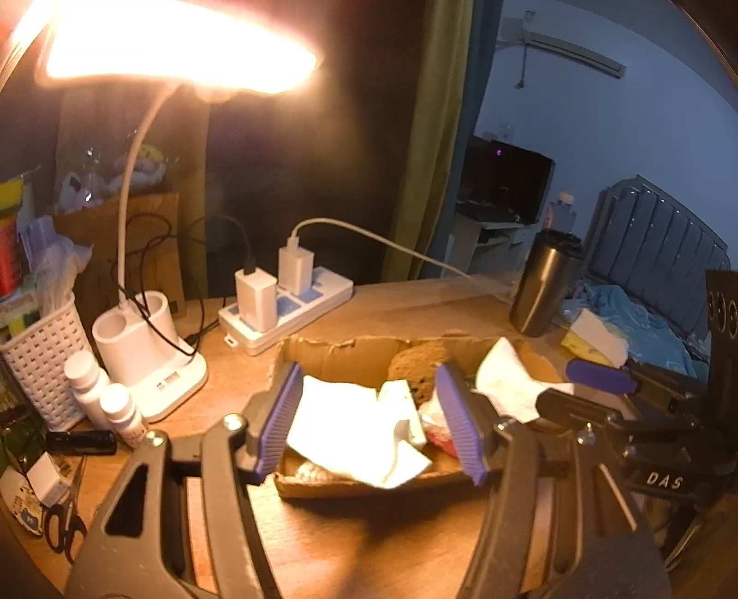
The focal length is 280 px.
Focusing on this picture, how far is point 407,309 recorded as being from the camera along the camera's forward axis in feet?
1.41

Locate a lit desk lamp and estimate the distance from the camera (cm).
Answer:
[152,369], 21.4 cm

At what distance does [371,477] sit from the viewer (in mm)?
136

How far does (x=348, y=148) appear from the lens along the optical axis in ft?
2.33

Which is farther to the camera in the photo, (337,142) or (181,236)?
(337,142)

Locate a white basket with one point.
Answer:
(42, 360)

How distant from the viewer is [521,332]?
0.41 m

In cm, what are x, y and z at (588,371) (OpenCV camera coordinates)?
(16.1, 5.3, 15.3)

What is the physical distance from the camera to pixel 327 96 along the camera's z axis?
0.59 m

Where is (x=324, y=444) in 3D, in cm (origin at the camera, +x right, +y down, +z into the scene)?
(-2.8, 9.8, 16.9)

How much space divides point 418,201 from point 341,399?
2.599ft

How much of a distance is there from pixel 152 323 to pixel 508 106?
2.26 m

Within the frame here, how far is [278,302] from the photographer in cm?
34.0

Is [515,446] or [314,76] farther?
[314,76]

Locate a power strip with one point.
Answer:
[286,309]

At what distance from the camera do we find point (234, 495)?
49 millimetres

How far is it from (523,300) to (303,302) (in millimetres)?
331

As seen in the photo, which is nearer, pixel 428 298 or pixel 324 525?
pixel 324 525

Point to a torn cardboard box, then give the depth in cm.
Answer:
(342,350), 24.4 cm

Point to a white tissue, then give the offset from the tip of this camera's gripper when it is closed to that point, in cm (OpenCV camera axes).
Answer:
(342, 424), offset (-1.7, 5.3, 5.0)

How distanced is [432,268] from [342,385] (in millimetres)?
968

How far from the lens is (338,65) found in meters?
0.58
